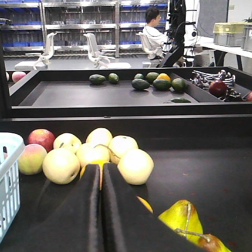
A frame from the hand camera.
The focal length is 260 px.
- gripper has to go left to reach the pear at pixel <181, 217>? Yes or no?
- No.
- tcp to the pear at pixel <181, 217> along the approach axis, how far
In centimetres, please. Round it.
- 22 cm.
